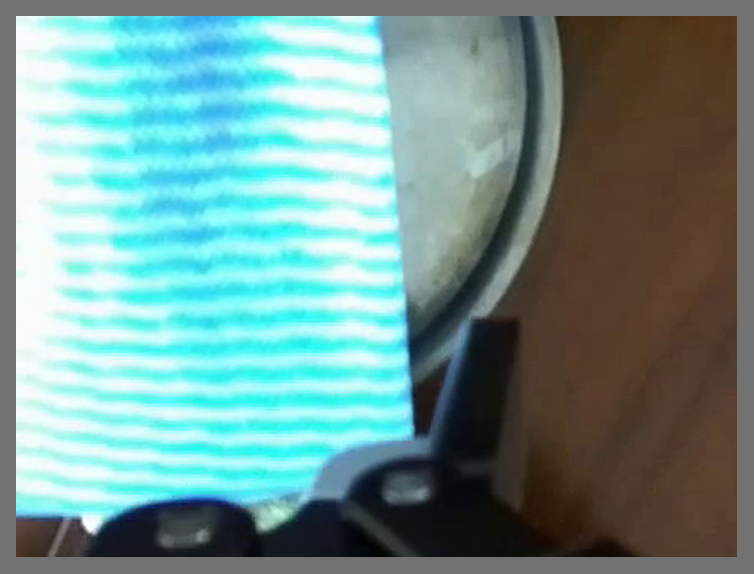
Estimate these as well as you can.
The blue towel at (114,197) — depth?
26.2 cm
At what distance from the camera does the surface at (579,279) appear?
32.3 cm
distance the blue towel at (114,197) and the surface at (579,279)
12.2 cm
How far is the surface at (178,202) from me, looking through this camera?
26.0 cm
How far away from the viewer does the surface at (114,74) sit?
25.0 cm
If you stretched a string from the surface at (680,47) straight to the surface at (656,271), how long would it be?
6.0 cm
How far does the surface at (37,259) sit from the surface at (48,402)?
3.5 cm
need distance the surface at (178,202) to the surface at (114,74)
2.8 cm
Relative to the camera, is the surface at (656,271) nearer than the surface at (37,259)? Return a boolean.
false
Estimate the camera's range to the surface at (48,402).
28.9 cm
